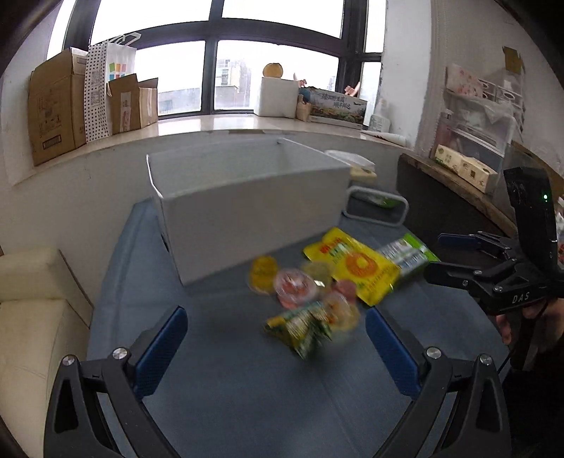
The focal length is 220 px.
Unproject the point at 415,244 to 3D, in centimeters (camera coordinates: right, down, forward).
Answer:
(25.2, 0.1, 33.9)

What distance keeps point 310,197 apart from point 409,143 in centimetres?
69.8

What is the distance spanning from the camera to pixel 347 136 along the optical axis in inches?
22.65

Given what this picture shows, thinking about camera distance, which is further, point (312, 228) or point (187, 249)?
point (312, 228)

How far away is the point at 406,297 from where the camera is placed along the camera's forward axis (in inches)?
10.47

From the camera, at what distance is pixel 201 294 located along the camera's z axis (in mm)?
245

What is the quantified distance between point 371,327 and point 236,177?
400 millimetres

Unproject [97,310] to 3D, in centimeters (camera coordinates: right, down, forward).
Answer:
(-23.0, 8.5, 19.4)

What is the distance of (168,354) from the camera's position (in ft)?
0.263

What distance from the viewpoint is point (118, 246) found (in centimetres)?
29.5

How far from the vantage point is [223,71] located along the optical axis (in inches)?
30.23

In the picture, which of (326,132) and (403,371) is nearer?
(403,371)

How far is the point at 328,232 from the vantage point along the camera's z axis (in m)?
0.377

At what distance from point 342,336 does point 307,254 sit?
13.3cm

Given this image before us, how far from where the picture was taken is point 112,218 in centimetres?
47.6

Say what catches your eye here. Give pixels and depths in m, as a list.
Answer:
- green-and-white packet [409,251]: 0.317 m
- yellow jelly cup [263,273]: 0.254 m
- open white box [246,200]: 0.241 m
- green-and-yellow packet [299,329]: 0.191 m
- flat yellow snack bag [355,266]: 0.281 m
- blue-grey counter [225,404]: 0.149 m

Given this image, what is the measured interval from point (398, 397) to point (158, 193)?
0.321 metres
